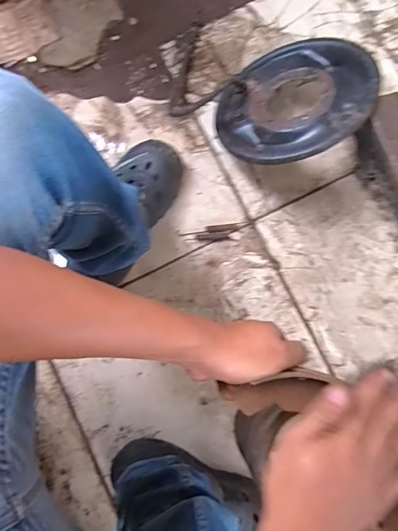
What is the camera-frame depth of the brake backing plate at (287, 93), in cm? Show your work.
Edge pixels: (219, 139), (376, 61)
Real size across the view ≈ 29.0 cm
Size in pixels = √((376 − 219)² + (139 − 61)²) = 175 px
Focal length ≈ 420 px
Depth = focal length × real size / size in pixels = 420 × 29.0 / 175 = 69.6 cm
